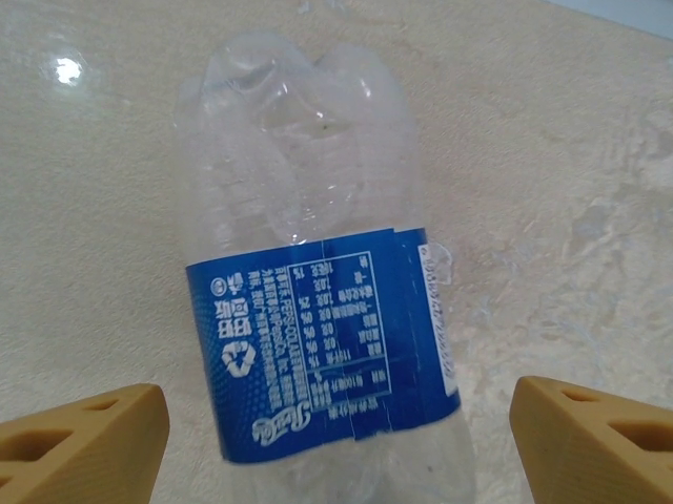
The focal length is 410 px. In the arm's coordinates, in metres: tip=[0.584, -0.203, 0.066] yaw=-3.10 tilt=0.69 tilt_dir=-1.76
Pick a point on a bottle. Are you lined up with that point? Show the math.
Bottle: pixel (328, 362)
Spot straight below the gripper: (335, 398)
Offset right in the image ≈ -0.004 m
Offset up in the image ≈ 0.009 m
Image right, in the arm's axes = (cos(yaw), sin(yaw)) = (cos(-3.10), sin(-3.10)) = (-0.999, -0.042)
Image up, in the arm's axes = (-sin(yaw), cos(yaw)) = (0.042, -0.999)
Move = offset right × image right + offset up × image up = -0.004 × (-0.999, -0.042) + 0.009 × (0.042, -0.999) = (0.004, -0.009) m
Target = tip + move = (0.584, -0.203) + (0.004, -0.009) = (0.588, -0.212) m
Length of the move = √(0.004² + (-0.009)²) = 0.010 m
Lined up (within 0.02 m)? 0.010 < 0.02, so yes
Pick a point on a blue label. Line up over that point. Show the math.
Blue label: pixel (323, 336)
Spot straight below the gripper: (335, 398)
Offset right in the image ≈ -0.005 m
Offset up in the image ≈ 0.014 m
Image right, in the arm's axes = (cos(yaw), sin(yaw)) = (cos(-3.10), sin(-3.10)) = (-0.999, -0.042)
Image up, in the arm's axes = (-sin(yaw), cos(yaw)) = (0.042, -0.999)
Move = offset right × image right + offset up × image up = -0.005 × (-0.999, -0.042) + 0.014 × (0.042, -0.999) = (0.006, -0.014) m
Target = tip + move = (0.584, -0.203) + (0.006, -0.014) = (0.590, -0.217) m
Length of the move = √(0.006² + (-0.014)²) = 0.015 m
Lined up before the move (within 0.02 m)? 0.015 < 0.02, so yes
